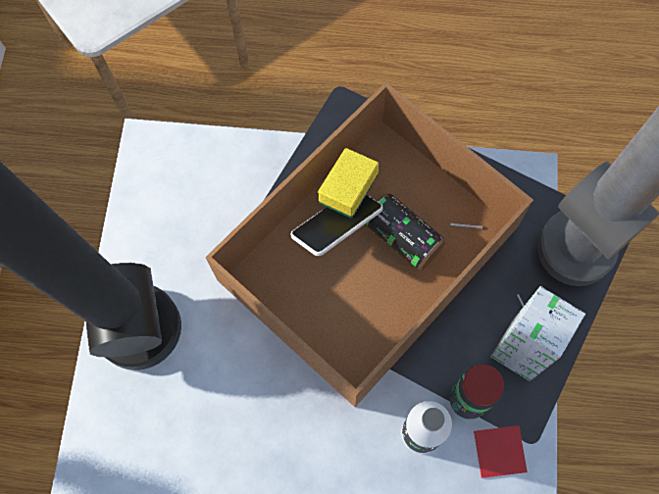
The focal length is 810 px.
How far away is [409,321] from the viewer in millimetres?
1283

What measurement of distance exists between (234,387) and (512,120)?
1.424 m

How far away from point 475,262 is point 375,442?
0.312 m

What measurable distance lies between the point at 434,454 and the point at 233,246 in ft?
1.436

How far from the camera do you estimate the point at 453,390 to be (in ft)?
3.934

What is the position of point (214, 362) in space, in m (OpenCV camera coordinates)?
(-0.179, 0.179, 1.270)

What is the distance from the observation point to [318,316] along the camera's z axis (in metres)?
1.288

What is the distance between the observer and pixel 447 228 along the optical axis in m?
1.332

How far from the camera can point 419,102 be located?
2382 millimetres

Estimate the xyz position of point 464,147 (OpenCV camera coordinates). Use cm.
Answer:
(20.9, -15.4, 125.1)

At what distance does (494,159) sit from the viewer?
1.376m

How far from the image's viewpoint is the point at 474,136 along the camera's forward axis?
2343 millimetres

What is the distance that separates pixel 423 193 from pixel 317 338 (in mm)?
303

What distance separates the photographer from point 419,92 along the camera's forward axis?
2.393m

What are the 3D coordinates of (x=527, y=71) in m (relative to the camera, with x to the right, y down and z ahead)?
(0.592, -0.528, 2.412)

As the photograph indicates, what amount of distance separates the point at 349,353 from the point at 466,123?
1.265 metres

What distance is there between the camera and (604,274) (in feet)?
4.175
